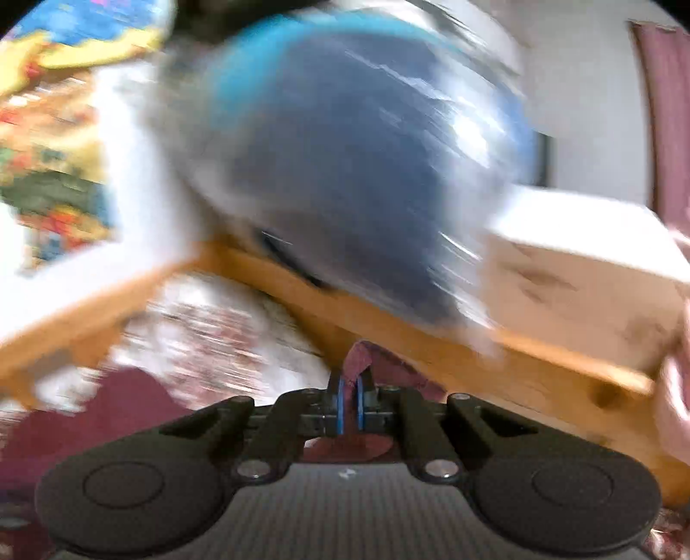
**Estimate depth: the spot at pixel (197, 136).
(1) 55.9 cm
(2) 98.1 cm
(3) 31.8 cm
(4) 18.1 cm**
(3)

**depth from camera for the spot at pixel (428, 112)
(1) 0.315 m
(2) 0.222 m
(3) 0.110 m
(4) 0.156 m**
(4)

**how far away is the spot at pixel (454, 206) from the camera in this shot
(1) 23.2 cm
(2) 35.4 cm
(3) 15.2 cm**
(3)

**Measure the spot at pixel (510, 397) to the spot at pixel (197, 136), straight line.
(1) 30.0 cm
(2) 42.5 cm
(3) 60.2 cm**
(2)

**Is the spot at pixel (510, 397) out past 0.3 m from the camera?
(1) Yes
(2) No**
(2)

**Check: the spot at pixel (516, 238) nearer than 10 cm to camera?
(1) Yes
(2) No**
(2)

